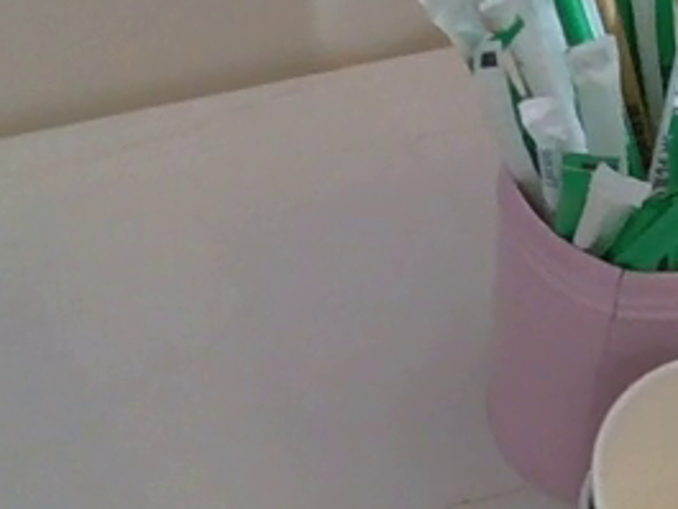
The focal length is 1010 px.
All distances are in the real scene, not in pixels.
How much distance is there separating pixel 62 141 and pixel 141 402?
188 millimetres

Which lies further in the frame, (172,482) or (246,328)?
(246,328)

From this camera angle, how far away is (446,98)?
1.904 feet

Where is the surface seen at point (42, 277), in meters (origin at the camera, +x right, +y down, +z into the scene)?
(-0.147, 0.012, 0.519)

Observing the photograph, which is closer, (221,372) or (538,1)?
(538,1)

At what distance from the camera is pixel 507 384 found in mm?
392

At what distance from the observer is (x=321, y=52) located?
609mm

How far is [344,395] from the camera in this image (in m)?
0.457

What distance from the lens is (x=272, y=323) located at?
1.598ft

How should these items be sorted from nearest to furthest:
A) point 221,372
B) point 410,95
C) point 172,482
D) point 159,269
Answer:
1. point 172,482
2. point 221,372
3. point 159,269
4. point 410,95

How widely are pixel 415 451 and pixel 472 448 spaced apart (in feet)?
0.081

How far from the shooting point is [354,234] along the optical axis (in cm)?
51.9

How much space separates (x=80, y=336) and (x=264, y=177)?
130 millimetres

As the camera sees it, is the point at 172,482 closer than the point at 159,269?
Yes

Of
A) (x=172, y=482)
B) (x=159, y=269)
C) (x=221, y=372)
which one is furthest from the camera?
(x=159, y=269)

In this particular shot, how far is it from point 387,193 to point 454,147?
49 millimetres

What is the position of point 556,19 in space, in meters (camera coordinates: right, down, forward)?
(0.065, -0.070, 0.300)

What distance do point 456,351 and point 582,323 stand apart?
5.93 inches

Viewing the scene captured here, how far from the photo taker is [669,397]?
0.971 ft

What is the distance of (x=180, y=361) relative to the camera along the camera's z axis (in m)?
0.477

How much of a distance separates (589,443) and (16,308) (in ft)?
0.956

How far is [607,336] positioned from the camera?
317 millimetres

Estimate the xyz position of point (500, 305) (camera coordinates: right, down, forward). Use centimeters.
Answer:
(6.0, 1.9, 36.8)
